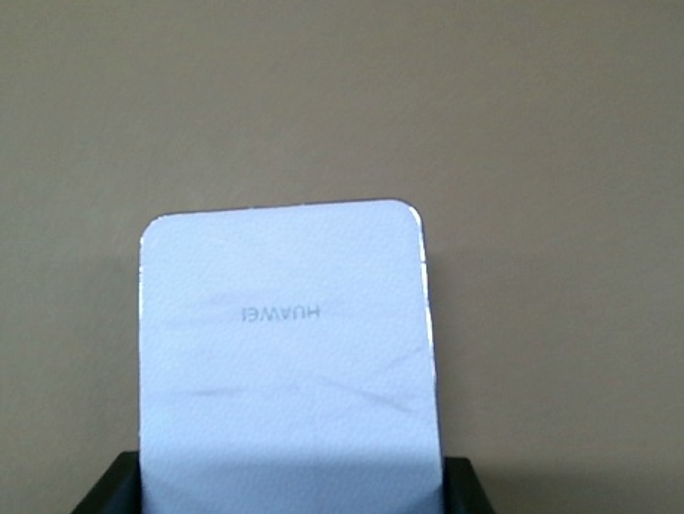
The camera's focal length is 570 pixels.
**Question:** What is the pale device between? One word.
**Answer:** Fingers

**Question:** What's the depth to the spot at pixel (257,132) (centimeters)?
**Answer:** The spot at pixel (257,132) appears at a camera distance of 19.7 cm.

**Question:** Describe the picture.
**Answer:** A pale, textured Huawei device, likely a phone, is held between two black gripper fingers in front of a plain brownish surface.

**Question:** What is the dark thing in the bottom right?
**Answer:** a black gripper finger

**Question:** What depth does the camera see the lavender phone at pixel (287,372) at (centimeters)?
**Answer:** The estimated depth of the lavender phone at pixel (287,372) from the camera is 13.6 cm.

